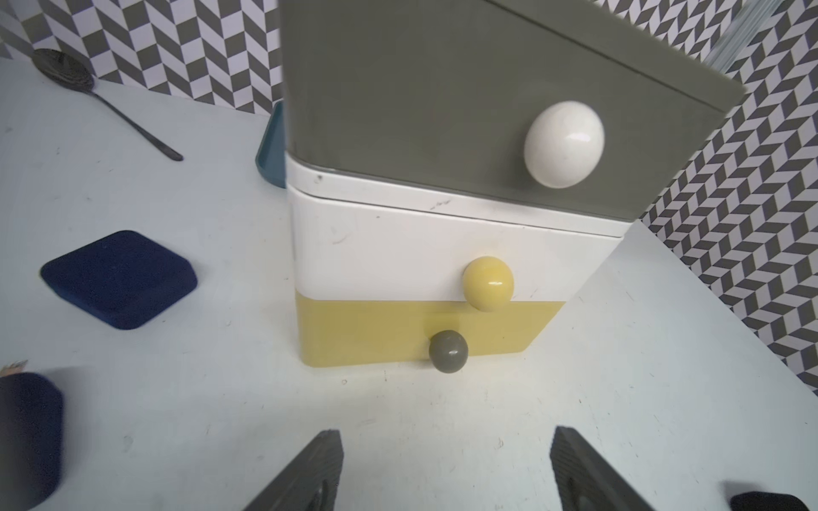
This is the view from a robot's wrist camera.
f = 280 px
If the white knob at (566, 132) were dragged vertically to the bottom of the photo, would the bottom-right quarter contain it?
yes
Say the white knob at (566, 132) is blown leftward. Does it drift toward the edge or the middle of the image?
the middle
Stretching a string straight from the camera to each, which of the white knob at (566, 132) or the yellow knob at (487, 275) needs less string?
the white knob
